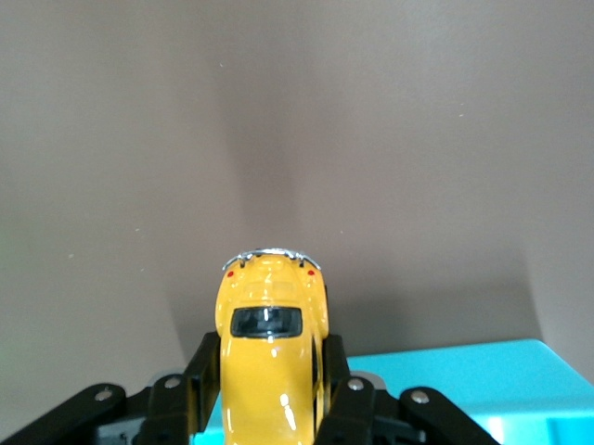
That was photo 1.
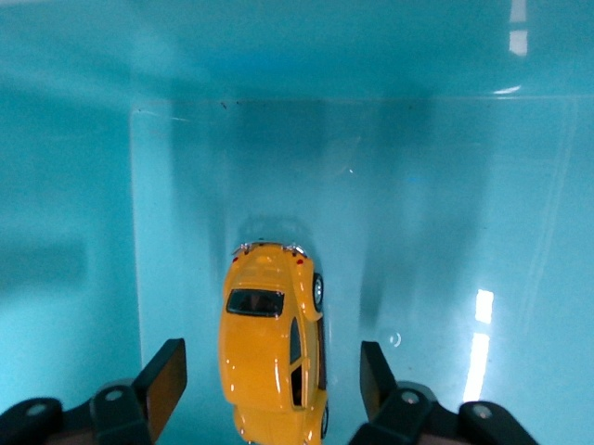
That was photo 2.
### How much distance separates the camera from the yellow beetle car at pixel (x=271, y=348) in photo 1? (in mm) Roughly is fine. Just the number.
132

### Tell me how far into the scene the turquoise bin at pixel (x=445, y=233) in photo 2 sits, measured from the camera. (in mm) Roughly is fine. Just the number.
154

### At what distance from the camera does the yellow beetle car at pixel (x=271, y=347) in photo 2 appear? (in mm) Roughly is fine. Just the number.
150

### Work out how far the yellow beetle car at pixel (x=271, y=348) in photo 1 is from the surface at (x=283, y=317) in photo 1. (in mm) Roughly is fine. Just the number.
12

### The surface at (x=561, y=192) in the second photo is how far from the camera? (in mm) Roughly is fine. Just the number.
138

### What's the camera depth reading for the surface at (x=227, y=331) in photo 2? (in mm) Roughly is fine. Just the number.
155

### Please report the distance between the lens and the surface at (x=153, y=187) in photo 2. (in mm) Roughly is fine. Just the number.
197

